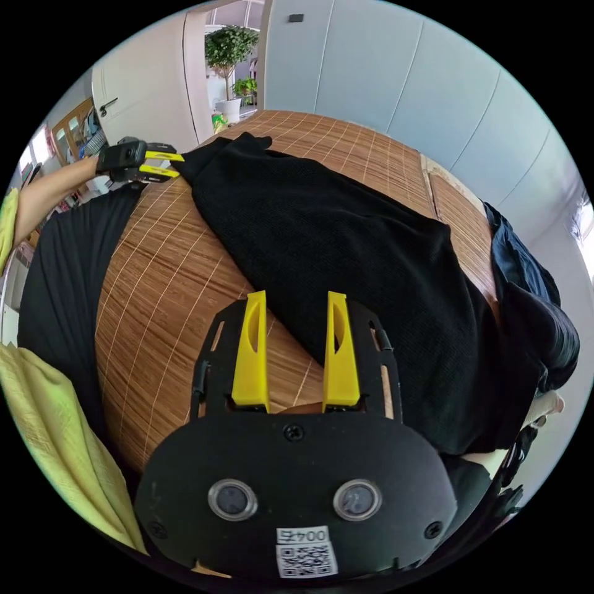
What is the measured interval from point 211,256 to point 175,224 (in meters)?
0.16

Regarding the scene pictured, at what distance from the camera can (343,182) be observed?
0.36 meters

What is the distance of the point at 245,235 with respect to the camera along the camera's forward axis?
0.30 m

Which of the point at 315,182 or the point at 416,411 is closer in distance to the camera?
the point at 416,411

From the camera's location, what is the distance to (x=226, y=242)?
0.29 meters

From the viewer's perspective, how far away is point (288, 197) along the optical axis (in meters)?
0.34

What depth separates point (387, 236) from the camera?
306 mm

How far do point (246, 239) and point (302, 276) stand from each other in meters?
0.13

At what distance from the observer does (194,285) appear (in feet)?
0.90

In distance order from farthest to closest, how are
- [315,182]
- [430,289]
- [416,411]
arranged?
[315,182], [430,289], [416,411]

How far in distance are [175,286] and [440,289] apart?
1.676ft

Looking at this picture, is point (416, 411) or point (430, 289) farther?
point (430, 289)

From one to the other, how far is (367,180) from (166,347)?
0.64m

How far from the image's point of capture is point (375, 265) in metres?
0.29

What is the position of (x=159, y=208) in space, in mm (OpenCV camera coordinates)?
(-371, -249, 330)

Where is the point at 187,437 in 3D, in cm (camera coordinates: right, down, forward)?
(-3.8, 4.6, 4.0)

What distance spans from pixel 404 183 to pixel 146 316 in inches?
32.07

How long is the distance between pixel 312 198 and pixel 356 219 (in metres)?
0.11

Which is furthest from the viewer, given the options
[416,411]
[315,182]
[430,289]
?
[315,182]

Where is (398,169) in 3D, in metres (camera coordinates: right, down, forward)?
(0.382, -0.511, 0.483)

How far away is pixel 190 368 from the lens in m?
0.23

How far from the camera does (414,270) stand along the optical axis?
0.936 ft

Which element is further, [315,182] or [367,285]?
[315,182]
